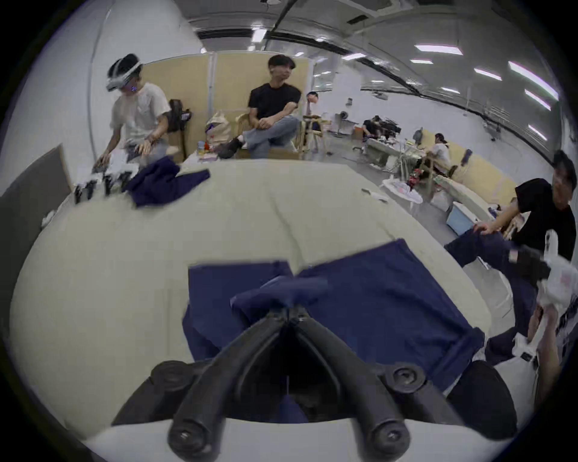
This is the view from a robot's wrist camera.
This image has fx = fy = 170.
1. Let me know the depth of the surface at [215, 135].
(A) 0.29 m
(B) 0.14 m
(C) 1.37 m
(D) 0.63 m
(C) 1.37 m
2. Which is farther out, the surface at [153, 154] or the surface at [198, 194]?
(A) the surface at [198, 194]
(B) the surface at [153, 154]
(B) the surface at [153, 154]
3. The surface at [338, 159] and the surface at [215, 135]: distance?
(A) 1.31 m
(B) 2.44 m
(B) 2.44 m
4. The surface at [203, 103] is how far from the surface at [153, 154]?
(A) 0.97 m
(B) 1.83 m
(A) 0.97 m
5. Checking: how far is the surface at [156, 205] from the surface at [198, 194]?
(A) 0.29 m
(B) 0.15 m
(B) 0.15 m
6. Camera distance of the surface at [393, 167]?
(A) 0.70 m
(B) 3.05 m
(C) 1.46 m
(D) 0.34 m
(B) 3.05 m
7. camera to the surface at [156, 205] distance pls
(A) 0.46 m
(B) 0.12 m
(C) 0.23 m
(A) 0.46 m
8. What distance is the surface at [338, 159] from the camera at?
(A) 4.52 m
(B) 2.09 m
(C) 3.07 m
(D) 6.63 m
(C) 3.07 m
